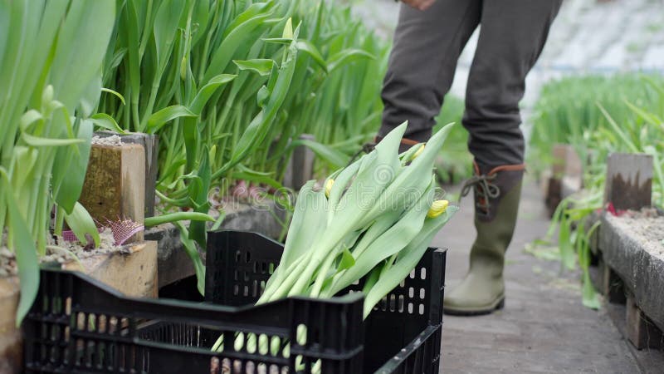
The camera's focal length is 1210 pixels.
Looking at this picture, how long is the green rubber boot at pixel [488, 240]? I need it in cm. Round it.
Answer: Estimated 29 cm.
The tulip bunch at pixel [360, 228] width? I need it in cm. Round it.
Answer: Close to 18 cm.
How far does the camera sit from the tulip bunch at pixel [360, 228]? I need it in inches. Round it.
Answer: The depth is 65 in.
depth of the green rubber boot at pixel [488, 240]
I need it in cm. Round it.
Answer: About 232 cm from the camera.
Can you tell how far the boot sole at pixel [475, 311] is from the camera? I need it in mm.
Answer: 2259 mm.
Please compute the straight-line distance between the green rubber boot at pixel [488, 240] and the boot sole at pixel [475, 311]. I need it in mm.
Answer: I'd say 147 mm.
